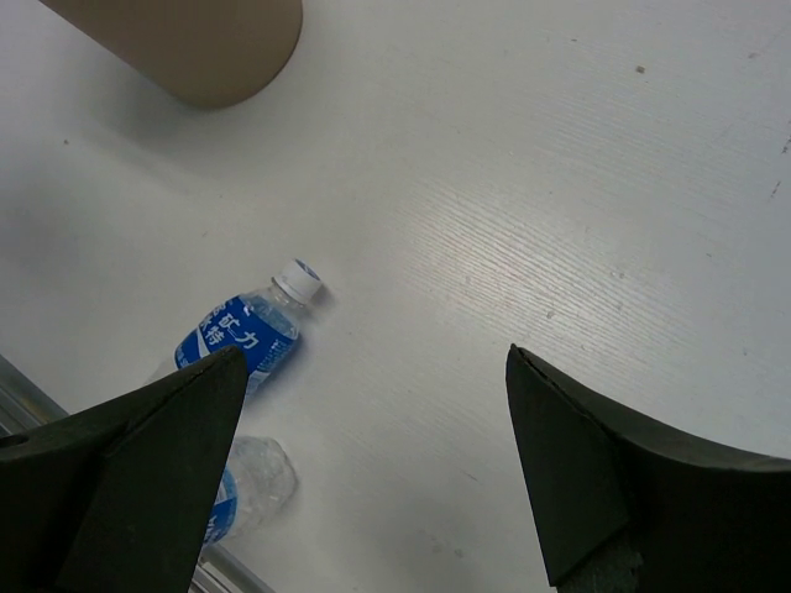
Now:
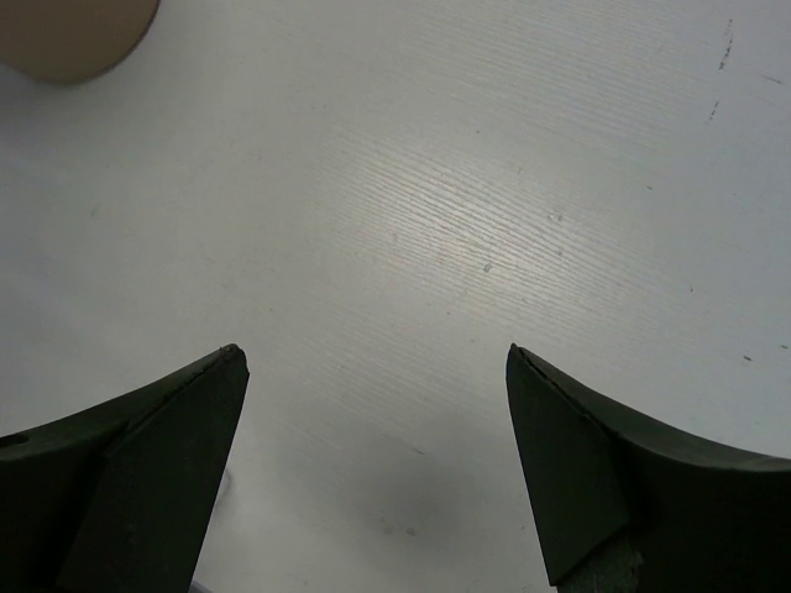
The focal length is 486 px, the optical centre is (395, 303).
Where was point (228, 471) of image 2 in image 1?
[294, 475]
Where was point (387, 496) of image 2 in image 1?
[438, 515]
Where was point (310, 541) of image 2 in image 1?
[363, 550]
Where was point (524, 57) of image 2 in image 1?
[598, 130]
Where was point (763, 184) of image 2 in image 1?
out of view
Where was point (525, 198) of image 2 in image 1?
[590, 254]
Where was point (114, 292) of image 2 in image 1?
[213, 304]
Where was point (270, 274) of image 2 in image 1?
[351, 302]
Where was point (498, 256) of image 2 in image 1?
[561, 305]
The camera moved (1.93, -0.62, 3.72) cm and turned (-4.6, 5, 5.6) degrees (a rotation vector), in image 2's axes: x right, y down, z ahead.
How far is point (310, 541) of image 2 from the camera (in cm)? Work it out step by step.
Match in image 1: (363, 550)
Lens distortion: small
With the camera's turn undone = (363, 550) rotated by (4.6, -5, -5.6) degrees = (344, 508)
Shift in x = 344 - 310 = 34 px
Pixels from centre = 344 - 395 = -51 px
Depth = (focal length * move right - pixels from centre * move ahead) / shift = (486 * 1.93 - (-51) * 3.72) / 34 = (937.98 - (-189.72)) / 34 = 1127.7 / 34 = 33.2 cm
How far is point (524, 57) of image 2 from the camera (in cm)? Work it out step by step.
Match in image 1: (598, 130)
Lens distortion: small
With the camera's turn undone = (598, 130) rotated by (4.6, -5, -5.6) degrees = (536, 74)
Shift in y = 74 - 57 = 17 px
Pixels from centre = 74 - 303 = -229 px
Depth = (focal length * move down - pixels from centre * move ahead) / shift = (486 * (-0.62) - (-229) * 3.72) / 17 = (-301.32 - (-851.88)) / 17 = 550.56 / 17 = 32.4 cm
